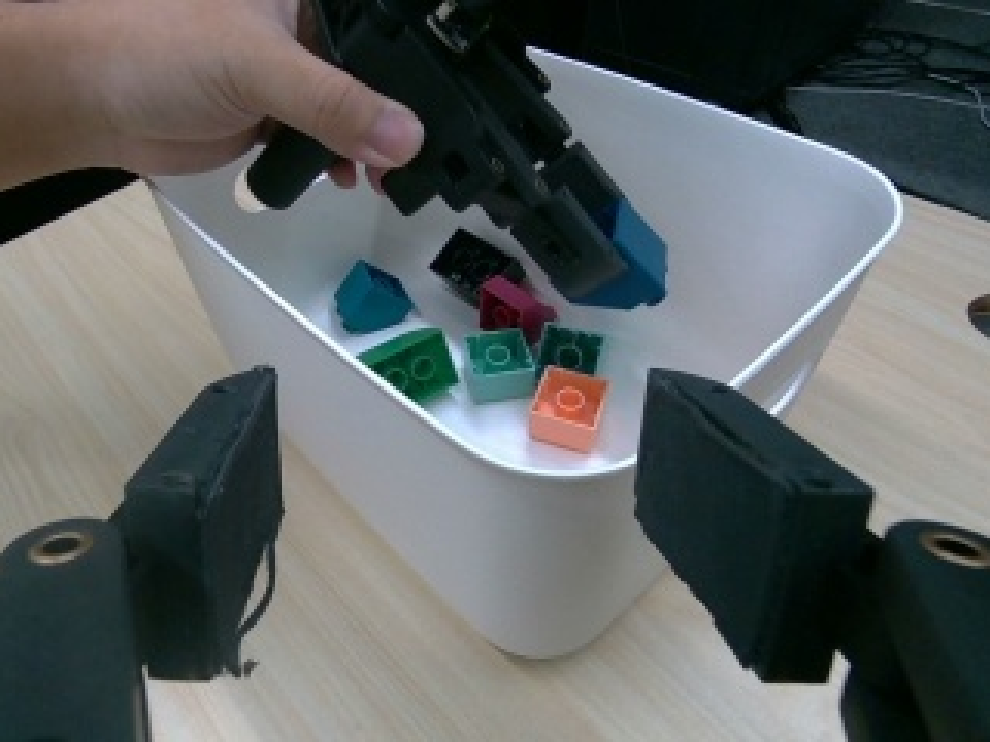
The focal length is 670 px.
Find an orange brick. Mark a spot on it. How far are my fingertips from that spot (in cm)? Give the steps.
Where the fingertips would meet: pixel (454, 409), depth ≈ 11.2 cm
Orange brick: pixel (567, 412), depth ≈ 32.6 cm
Forward = object depth - fingertip depth = 32.6 - 11.2 = 21.4 cm
Right of the fingertips ≈ 7.2 cm
Down from the fingertips ≈ 1.4 cm
Distance = √(forward² + right² + down²) = √(21.4² + 7.2² + 1.4²) = 22.6 cm
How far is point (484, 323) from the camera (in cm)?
38.2
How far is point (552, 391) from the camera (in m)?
0.337
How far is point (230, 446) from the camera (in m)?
0.079
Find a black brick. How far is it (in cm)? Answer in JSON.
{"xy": [474, 255], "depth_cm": 39.7}
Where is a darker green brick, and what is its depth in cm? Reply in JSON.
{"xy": [413, 363], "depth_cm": 34.2}
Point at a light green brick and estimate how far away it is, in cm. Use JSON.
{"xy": [496, 369], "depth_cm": 34.4}
